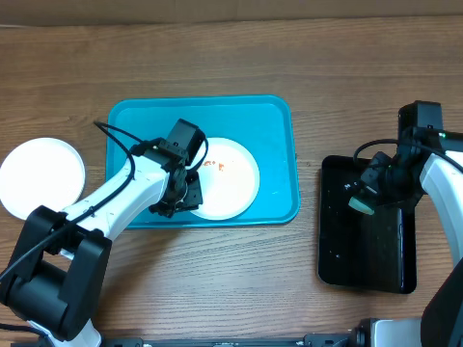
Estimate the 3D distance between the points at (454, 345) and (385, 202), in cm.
36.0
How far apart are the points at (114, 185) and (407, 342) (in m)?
0.427
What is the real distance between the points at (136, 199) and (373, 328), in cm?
42.0
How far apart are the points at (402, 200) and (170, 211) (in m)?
0.402
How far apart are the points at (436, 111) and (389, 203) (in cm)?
18.2
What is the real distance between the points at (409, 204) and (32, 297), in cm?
60.7
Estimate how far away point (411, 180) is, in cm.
65.5
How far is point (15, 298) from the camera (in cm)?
46.8
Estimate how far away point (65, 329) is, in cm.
45.6
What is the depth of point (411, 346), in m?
0.556
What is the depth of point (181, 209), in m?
0.809
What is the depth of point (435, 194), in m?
0.553
